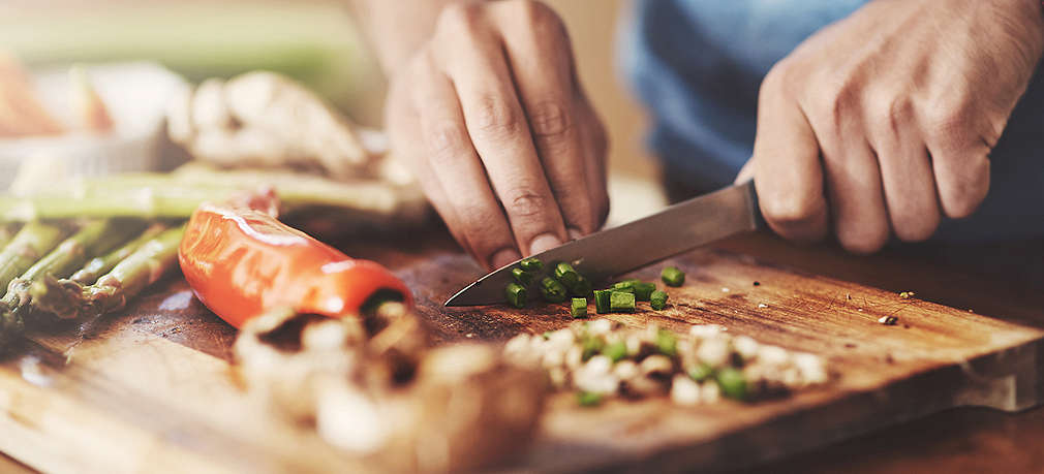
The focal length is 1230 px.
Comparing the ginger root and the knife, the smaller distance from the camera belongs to the knife.
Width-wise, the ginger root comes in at 0.05 meters.
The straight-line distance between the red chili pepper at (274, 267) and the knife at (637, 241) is 0.15 meters.
